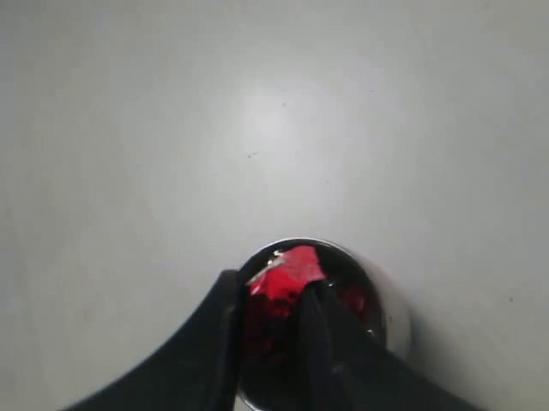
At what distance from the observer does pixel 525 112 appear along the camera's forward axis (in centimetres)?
23.1

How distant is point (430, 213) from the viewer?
231 mm

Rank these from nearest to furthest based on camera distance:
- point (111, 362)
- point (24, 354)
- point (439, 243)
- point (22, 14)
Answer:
point (439, 243) < point (111, 362) < point (24, 354) < point (22, 14)

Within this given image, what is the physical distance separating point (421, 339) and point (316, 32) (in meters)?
0.212

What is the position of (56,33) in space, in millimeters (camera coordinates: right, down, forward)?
(-218, -154, 428)

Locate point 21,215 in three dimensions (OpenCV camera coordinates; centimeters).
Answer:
(-20.9, 2.3, 35.4)

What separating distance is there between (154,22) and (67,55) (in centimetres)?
10.0

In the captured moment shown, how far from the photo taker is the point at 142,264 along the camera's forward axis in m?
0.289

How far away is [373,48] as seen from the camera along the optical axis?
280 millimetres

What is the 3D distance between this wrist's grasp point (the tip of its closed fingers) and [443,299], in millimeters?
130

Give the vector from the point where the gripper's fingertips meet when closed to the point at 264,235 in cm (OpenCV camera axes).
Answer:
(-0.5, -0.1, 14.3)

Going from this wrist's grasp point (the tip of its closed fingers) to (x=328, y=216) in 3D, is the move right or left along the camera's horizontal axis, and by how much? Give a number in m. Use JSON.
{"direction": "right", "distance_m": 0.034}

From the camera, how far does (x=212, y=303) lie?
94 mm

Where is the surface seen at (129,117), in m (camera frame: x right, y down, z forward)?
(-0.116, -0.056, 0.344)

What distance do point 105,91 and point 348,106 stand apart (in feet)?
0.717

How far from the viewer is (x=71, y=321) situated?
0.969 feet

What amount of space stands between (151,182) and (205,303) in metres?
0.232

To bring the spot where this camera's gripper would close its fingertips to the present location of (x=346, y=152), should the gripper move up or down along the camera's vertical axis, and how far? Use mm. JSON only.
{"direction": "up", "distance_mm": 53}

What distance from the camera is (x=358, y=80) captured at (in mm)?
276

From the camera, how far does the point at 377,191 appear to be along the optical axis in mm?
245

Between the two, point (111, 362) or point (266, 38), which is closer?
point (111, 362)

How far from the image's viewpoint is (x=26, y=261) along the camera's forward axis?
332 mm

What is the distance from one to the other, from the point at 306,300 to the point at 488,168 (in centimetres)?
17.3

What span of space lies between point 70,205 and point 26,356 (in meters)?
0.111

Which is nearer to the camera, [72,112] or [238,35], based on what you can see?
[238,35]

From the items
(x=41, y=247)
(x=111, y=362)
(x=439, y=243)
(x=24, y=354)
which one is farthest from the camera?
(x=41, y=247)

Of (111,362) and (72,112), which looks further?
(72,112)
